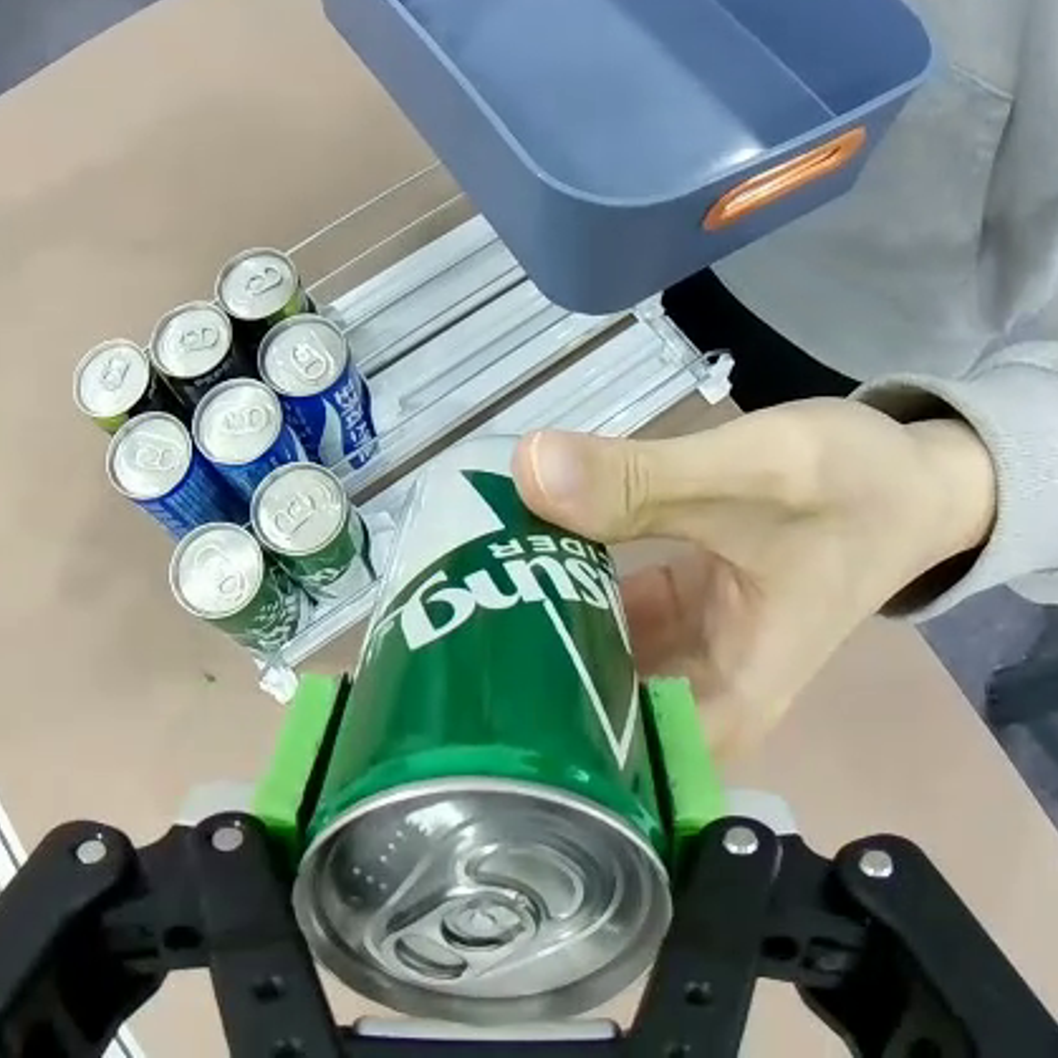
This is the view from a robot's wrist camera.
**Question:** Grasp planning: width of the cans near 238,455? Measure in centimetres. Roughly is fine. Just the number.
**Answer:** 5

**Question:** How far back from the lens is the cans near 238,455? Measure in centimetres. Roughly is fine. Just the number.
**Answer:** 48

